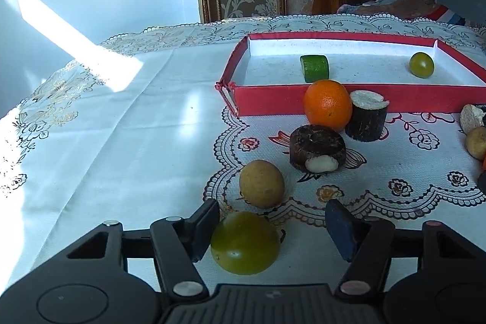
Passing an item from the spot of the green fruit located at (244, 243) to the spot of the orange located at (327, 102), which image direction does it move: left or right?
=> right
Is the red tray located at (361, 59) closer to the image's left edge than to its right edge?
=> no
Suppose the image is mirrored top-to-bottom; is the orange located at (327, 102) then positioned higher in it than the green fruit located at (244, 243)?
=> no
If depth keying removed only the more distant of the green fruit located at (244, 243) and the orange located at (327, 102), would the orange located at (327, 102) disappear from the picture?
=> yes
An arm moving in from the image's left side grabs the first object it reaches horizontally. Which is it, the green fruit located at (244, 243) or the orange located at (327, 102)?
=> the green fruit
